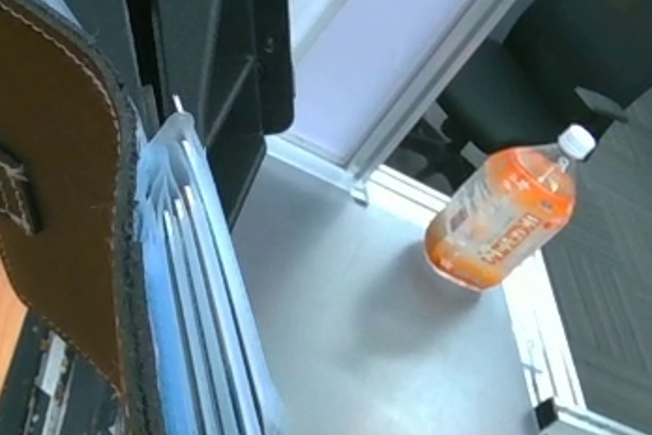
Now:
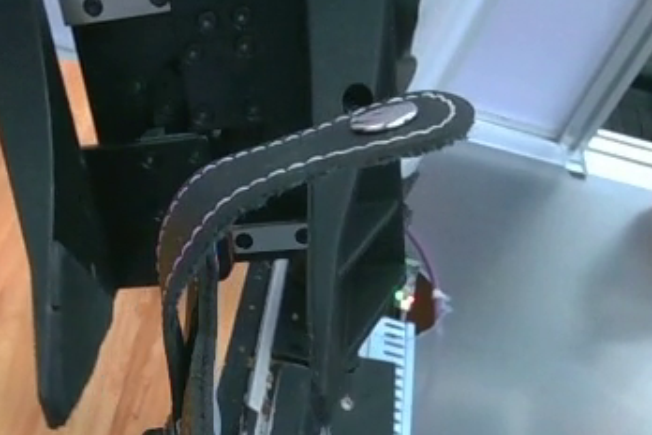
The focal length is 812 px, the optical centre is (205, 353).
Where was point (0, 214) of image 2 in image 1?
out of view
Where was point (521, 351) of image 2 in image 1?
[306, 359]
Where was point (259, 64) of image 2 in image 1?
moved
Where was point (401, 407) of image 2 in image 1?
hidden
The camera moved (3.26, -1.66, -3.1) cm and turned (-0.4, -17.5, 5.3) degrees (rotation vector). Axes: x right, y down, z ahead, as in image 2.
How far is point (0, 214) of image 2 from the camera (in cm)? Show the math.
In image 1: out of view, so can't triangulate
Depth ≈ 70.0 cm
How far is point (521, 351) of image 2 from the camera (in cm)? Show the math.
In image 1: (306, 359)
Lens distortion: small
Without the rotation = (306, 359) rotated by (0.4, 17.5, -5.3) degrees = (576, 331)
Disparity in x = 576 - 521 = 55 px
Pixels from centre = 576 - 205 = 371 px
Depth = (focal length * move right - pixels from centre * move ahead) / disparity = (812 * 3.26 - 371 * (-3.1)) / 55 = (2647.12 - (-1150.1)) / 55 = 3797.22 / 55 = 69.0 cm
